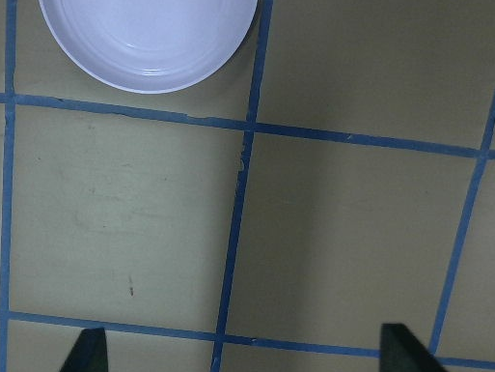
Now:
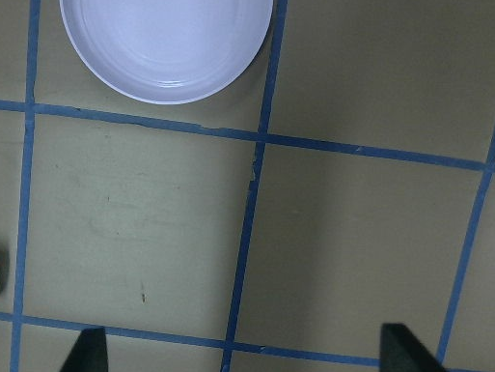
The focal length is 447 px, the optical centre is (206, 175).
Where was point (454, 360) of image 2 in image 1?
[447, 348]
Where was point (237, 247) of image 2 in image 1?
[227, 239]
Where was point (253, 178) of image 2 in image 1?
[242, 168]
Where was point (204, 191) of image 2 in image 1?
[191, 183]
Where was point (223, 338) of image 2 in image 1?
[213, 331]
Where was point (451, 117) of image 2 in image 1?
[444, 103]
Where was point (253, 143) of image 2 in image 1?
[241, 132]
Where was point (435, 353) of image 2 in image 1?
[429, 342]
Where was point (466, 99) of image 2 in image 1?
[460, 84]
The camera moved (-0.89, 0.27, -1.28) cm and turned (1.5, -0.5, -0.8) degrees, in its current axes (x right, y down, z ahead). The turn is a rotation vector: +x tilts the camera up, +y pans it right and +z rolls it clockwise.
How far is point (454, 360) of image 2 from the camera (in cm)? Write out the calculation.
Same point in image 1: (447, 348)
Lens distortion: small
Without the rotation = (447, 348) rotated by (-1.5, 0.5, 0.8) degrees = (452, 366)
Shift in y = 366 - 360 = 6 px, too small to triangulate
Depth by eye ≈ 51.2 cm
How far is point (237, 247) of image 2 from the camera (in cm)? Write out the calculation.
Same point in image 1: (227, 239)
Lens distortion: small
Without the rotation = (227, 239) rotated by (-1.5, 0.5, 0.8) degrees = (230, 251)
Shift in x = 230 - 237 = -7 px, too small to triangulate
Depth by eye ≈ 49.0 cm
